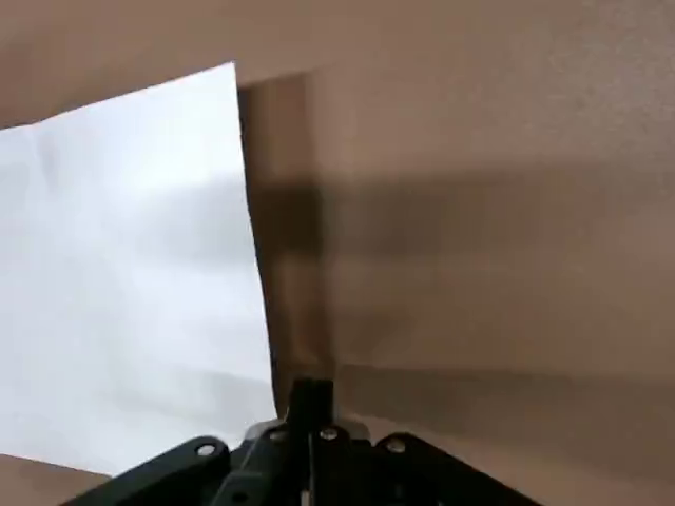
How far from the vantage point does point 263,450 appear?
10.2 cm

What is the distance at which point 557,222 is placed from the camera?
5.05 inches

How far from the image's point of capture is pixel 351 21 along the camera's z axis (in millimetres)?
141

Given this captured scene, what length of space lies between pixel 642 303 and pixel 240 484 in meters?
0.124

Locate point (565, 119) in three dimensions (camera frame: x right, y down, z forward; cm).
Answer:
(6.8, -4.1, 12.2)

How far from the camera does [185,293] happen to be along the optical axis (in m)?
0.189

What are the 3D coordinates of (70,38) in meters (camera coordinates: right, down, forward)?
(-0.128, -0.103, 0.193)

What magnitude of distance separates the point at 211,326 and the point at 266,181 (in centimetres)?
7.2

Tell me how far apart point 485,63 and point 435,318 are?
0.087m

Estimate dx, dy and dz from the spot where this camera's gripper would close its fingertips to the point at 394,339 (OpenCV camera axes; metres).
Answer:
(0.030, -0.022, 0.002)

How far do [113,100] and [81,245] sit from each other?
0.077m

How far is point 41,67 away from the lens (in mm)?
204

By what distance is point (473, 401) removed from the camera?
0.492 feet

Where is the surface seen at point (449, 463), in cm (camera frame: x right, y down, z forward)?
(2.6, 4.9, 9.5)

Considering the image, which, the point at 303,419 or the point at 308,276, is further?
the point at 308,276

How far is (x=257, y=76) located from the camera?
0.159 meters

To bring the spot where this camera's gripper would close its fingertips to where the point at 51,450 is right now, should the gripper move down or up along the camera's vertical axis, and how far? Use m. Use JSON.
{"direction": "down", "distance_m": 0.071}

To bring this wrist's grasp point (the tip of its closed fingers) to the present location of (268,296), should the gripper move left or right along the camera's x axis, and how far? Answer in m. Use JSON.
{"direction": "left", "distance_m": 0.022}

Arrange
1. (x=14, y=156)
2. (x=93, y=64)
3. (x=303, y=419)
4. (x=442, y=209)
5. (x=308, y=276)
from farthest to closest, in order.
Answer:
(x=14, y=156), (x=93, y=64), (x=308, y=276), (x=442, y=209), (x=303, y=419)

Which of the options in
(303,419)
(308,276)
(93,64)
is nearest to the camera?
(303,419)

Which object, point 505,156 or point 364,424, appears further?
point 364,424

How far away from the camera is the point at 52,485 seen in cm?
27.0

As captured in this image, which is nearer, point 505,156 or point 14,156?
point 505,156

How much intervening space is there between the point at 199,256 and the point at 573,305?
0.484ft

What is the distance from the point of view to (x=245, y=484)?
0.267 ft

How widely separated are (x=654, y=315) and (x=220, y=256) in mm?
157

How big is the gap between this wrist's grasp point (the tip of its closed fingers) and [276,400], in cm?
3.7
